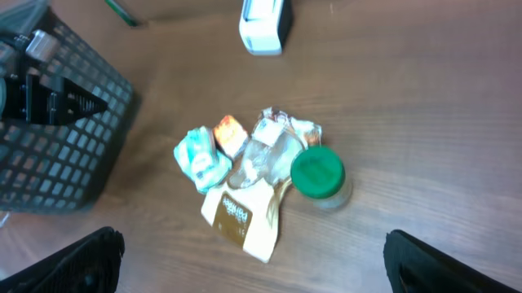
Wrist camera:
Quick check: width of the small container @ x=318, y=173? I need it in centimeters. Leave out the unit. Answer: 6.1
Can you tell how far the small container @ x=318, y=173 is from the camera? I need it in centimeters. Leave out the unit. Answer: 32.4
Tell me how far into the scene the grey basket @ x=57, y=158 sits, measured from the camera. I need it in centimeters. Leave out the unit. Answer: 52.3
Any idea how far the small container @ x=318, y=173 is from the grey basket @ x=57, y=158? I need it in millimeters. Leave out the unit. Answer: 515
